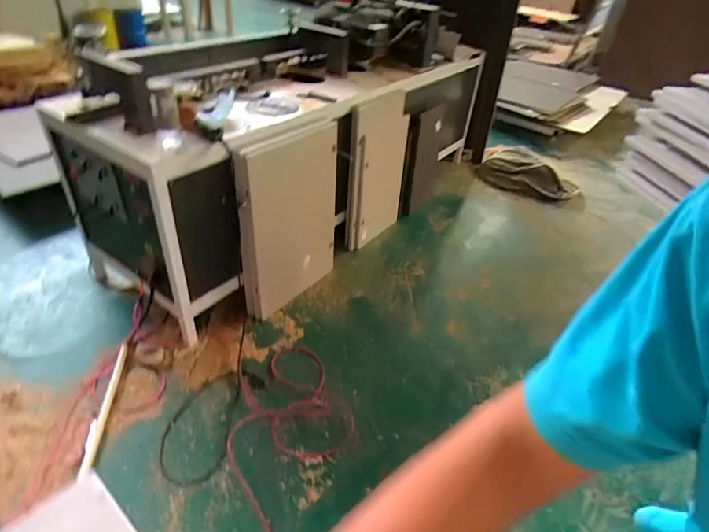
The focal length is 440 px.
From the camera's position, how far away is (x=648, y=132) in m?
1.542

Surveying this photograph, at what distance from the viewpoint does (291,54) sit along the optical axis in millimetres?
2166

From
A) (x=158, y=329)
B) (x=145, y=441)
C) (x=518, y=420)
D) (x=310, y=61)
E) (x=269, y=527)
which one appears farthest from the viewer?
(x=310, y=61)

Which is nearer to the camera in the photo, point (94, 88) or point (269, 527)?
point (269, 527)

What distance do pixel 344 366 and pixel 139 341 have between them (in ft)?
2.576

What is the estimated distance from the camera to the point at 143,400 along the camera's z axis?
1.544 m

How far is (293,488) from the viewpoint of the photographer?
1.350 meters

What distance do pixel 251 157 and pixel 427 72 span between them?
1.355m

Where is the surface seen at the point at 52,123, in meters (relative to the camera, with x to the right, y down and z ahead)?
(-1.035, -0.488, 1.499)

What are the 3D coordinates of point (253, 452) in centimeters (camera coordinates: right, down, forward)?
(-32.4, 59.6, 140.5)

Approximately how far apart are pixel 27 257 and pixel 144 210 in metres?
1.139

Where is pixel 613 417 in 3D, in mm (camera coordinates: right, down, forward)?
(158, 92, 267)

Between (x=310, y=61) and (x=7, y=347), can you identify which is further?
(x=310, y=61)

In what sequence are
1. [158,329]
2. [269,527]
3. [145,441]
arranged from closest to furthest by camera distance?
[269,527], [145,441], [158,329]

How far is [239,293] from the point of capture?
1.784 meters

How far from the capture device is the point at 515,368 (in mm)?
1719

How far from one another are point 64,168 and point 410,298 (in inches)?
58.00

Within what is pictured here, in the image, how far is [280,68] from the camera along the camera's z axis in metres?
2.173

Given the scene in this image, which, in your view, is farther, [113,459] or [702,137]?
[702,137]

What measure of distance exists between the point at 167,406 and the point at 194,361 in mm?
202

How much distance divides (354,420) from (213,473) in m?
0.480

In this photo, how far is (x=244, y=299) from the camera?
71.12 inches

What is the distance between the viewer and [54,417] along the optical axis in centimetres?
144.5
